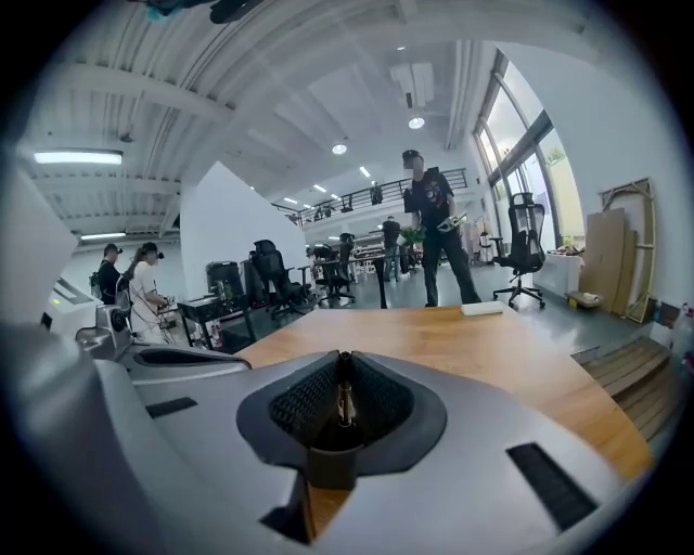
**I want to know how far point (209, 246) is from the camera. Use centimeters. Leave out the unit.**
251.7

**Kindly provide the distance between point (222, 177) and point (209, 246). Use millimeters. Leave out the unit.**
1789

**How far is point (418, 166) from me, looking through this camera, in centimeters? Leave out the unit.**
142.5

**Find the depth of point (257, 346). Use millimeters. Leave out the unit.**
582

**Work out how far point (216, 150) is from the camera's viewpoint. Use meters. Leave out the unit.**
1.403

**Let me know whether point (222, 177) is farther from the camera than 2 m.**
yes

